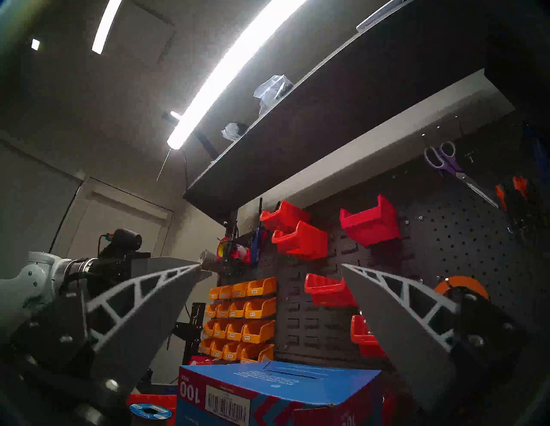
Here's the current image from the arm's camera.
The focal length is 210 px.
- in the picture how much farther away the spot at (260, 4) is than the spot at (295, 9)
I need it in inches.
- Close to 29.1 in.
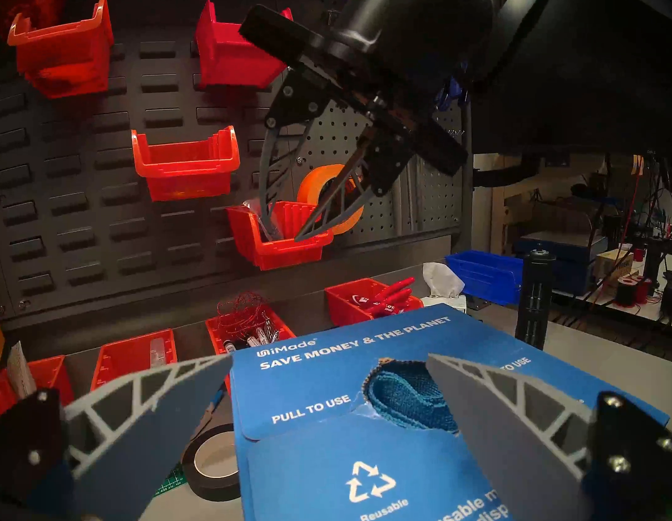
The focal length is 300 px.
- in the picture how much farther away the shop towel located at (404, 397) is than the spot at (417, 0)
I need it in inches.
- Close to 1.9 in.
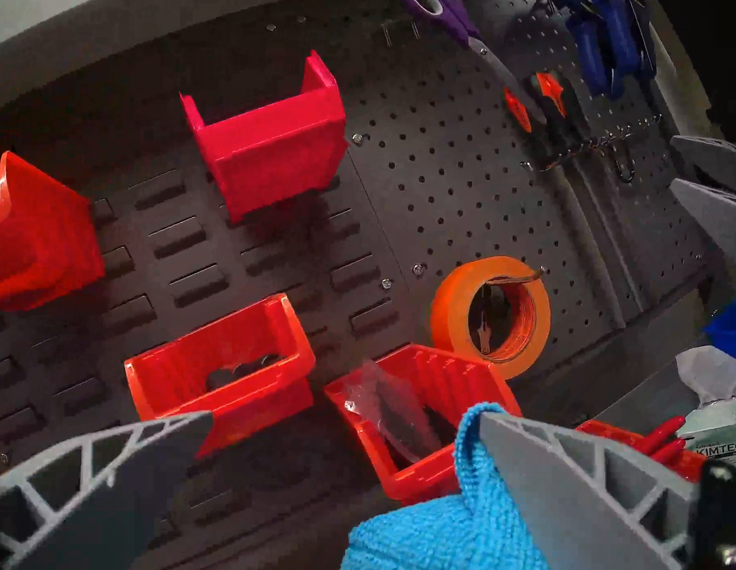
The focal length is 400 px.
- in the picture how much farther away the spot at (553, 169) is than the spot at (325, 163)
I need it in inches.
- Close to 5.4 in.
